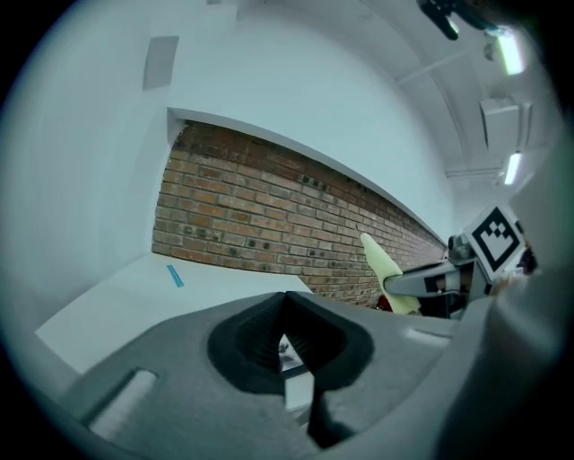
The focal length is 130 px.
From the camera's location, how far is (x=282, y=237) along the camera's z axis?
0.74 metres

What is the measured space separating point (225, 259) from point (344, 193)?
2.757ft

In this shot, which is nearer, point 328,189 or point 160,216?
point 160,216

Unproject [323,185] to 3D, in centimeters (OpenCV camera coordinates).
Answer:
(22.9, -25.9, 80.2)

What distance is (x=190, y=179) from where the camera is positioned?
548mm

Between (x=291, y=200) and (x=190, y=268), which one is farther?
(x=291, y=200)

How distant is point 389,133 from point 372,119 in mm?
236

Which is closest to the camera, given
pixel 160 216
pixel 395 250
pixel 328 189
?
pixel 160 216

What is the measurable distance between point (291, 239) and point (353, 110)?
0.92 metres

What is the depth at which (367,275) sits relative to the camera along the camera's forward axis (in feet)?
3.44

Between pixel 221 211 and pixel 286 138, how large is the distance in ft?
1.50

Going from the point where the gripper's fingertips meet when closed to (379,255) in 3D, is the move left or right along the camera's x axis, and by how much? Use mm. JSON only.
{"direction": "right", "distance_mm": 145}

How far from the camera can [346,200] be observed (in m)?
0.88

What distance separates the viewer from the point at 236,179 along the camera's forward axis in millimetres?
625

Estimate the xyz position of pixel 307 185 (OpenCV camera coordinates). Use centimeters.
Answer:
(12.2, -24.4, 76.2)

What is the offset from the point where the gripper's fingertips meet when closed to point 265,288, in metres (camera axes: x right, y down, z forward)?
(-0.095, 0.209, 0.434)

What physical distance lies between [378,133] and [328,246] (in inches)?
36.22

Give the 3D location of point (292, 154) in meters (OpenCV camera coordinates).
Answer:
(0.037, -0.410, 0.713)

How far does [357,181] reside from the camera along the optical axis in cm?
82.4

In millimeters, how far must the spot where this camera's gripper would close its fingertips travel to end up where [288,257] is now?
663

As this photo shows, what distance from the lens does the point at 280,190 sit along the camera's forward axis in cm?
71.0

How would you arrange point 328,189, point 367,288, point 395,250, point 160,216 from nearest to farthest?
point 160,216 < point 328,189 < point 367,288 < point 395,250

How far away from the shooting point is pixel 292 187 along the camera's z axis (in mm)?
732

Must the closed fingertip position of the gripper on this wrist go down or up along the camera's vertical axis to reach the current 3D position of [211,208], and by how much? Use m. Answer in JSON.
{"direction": "up", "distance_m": 0.142}

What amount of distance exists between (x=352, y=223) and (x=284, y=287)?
0.66 m

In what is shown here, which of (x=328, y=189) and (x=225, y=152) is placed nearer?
(x=225, y=152)

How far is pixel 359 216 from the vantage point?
937 mm
